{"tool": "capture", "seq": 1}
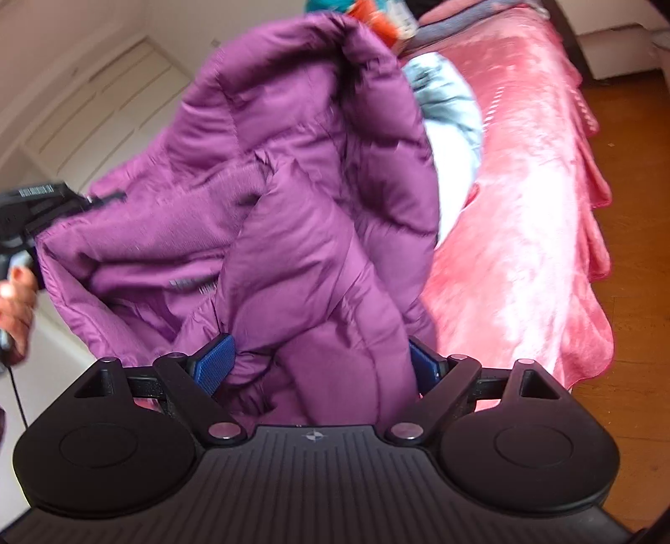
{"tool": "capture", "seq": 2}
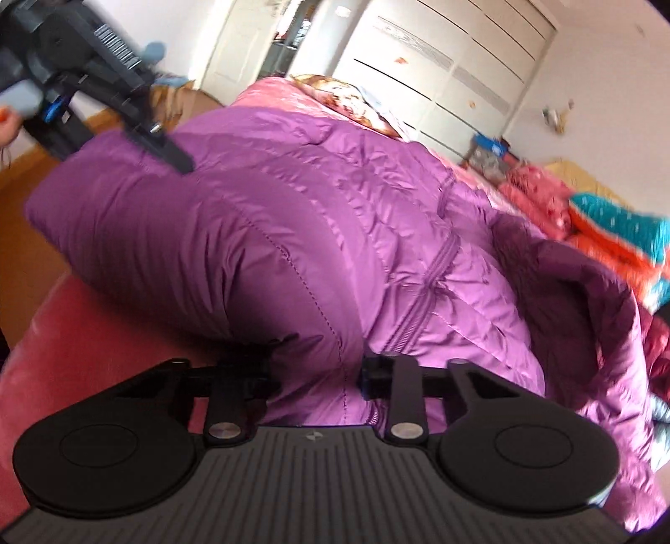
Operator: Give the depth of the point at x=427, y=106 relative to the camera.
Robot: About 2.160 m.
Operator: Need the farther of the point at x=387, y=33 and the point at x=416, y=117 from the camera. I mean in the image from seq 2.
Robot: The point at x=416, y=117.
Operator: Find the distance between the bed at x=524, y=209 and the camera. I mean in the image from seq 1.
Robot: About 0.259 m.
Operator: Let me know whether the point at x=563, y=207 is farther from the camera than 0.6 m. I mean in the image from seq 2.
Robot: Yes.
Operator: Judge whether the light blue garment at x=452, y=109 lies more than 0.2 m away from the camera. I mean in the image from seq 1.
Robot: Yes.
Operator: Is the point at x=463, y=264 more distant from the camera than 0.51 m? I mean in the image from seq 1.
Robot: No.
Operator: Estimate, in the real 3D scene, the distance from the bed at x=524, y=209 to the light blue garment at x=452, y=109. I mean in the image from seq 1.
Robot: About 0.122 m.
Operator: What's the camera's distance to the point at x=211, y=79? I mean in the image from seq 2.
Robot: About 2.078 m.
